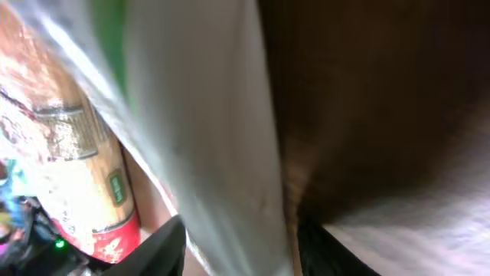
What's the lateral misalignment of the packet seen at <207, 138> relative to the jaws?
Just about 1.1 cm left.
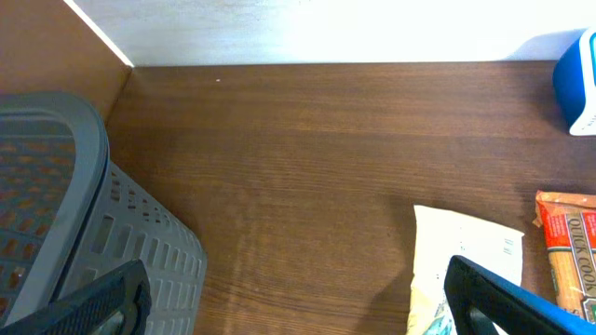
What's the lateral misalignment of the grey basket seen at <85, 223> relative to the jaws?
Just about 12.0 cm left.
